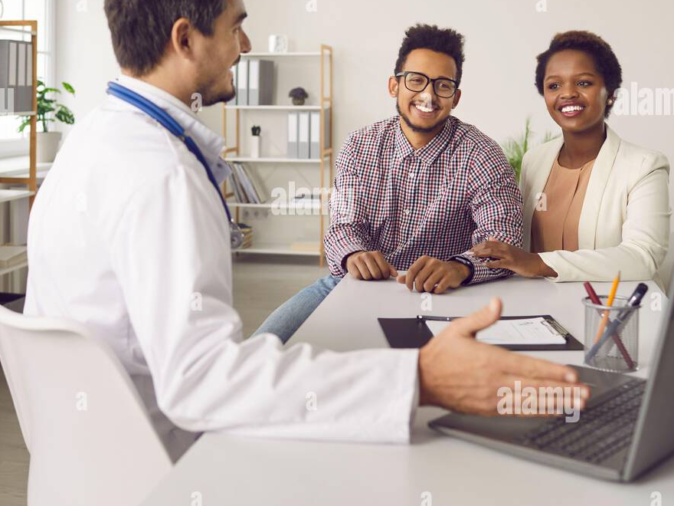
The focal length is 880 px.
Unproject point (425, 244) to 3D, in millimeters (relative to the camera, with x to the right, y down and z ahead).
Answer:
(236, -22, 2349)

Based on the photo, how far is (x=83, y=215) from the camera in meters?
1.08

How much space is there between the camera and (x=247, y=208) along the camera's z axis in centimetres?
647

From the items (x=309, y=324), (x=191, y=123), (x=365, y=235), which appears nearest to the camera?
(x=191, y=123)

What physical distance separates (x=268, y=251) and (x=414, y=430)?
513cm

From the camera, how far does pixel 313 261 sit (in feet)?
20.3

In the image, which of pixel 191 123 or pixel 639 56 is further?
pixel 639 56

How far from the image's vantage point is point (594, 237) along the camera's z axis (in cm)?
220

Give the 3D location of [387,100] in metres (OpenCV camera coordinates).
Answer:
(0.35, -1.06, 6.08)

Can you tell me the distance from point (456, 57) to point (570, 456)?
160 cm

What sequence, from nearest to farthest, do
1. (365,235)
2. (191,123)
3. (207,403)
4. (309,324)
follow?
(207,403)
(191,123)
(309,324)
(365,235)

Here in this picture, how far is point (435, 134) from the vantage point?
2349mm

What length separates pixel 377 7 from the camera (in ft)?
19.8

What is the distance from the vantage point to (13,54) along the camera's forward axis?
11.5 ft

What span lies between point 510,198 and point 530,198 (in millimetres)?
184

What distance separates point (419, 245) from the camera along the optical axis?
2.35 m

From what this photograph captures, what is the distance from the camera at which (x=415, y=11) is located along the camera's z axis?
19.8 feet

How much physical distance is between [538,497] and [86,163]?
2.15ft

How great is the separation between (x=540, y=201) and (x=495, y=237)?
276mm

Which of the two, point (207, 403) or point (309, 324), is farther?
point (309, 324)

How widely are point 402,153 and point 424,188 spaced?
0.11 m

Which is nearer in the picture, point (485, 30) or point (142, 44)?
point (142, 44)

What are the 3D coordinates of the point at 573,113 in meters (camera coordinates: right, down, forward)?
(0.61, -0.36, 2.27)
